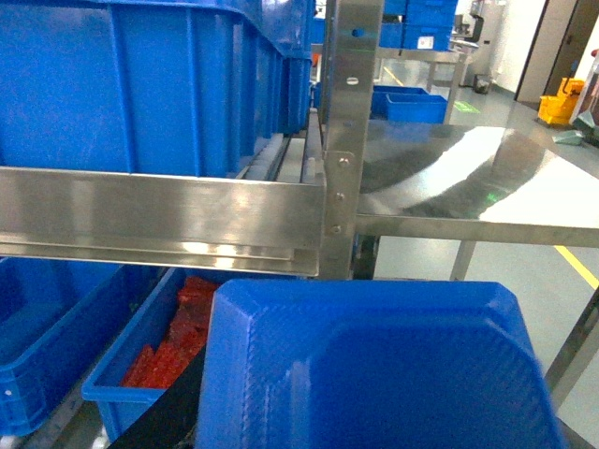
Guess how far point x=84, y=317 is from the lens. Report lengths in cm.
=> 82.7 centimeters
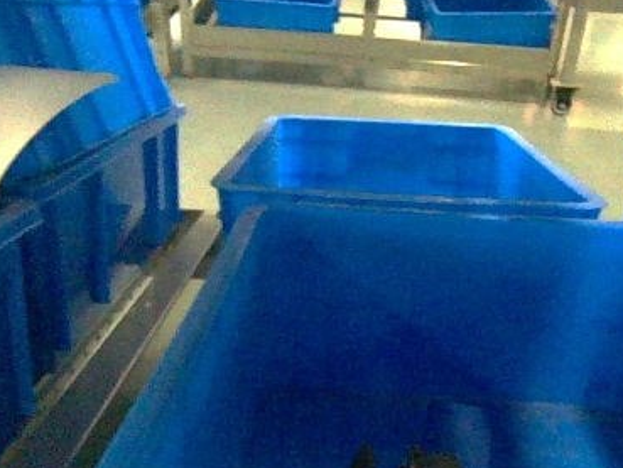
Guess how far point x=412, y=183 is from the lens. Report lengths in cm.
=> 93.2 centimeters
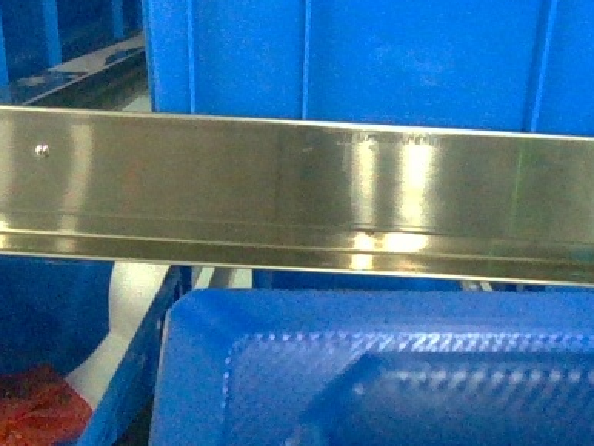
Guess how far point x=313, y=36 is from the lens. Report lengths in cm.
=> 33.9 centimeters
